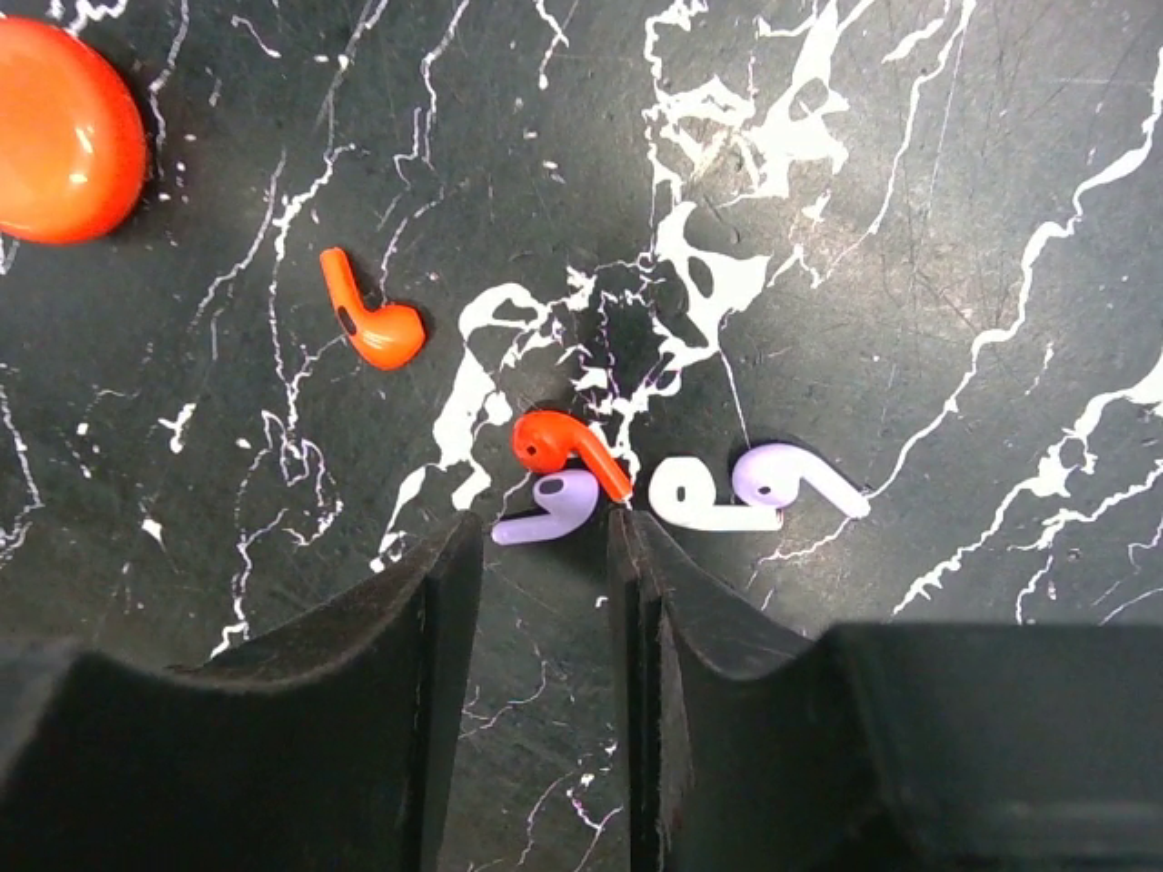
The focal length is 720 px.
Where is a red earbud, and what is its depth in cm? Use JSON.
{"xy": [547, 436], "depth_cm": 17.2}
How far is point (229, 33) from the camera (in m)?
0.17
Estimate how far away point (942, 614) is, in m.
0.18
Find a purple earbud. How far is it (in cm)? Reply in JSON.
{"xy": [567, 495], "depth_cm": 17.2}
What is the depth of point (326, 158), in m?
0.17
